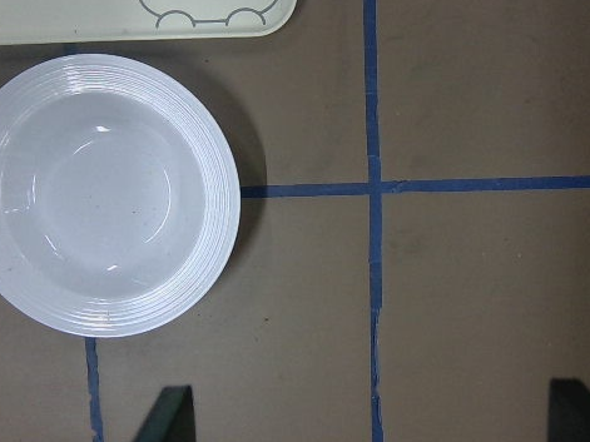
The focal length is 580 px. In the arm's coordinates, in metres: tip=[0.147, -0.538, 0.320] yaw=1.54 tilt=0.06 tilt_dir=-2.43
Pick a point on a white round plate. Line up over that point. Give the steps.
White round plate: pixel (100, 197)
Going straight down, the gripper lands at: (355, 235)
Gap right in the picture ≈ -0.209 m
Gap up in the picture ≈ 0.036 m
Picture right, in the arm's axes = (cos(yaw), sin(yaw)) = (cos(1.54), sin(1.54)) = (0.031, 1.000)
Picture up, in the arm's axes = (-sin(yaw), cos(yaw)) = (-1.000, 0.031)
Move = gap right × picture right + gap up × picture up = -0.209 × (0.031, 1.000) + 0.036 × (-1.000, 0.031) = (-0.042, -0.208) m
Target = tip + move = (0.147, -0.538) + (-0.042, -0.208) = (0.105, -0.746) m
Distance to move = √((-0.042)² + (-0.208)²) = 0.212 m
Lined up to begin with (within 0.02 m)? 0.212 ≥ 0.02, so no
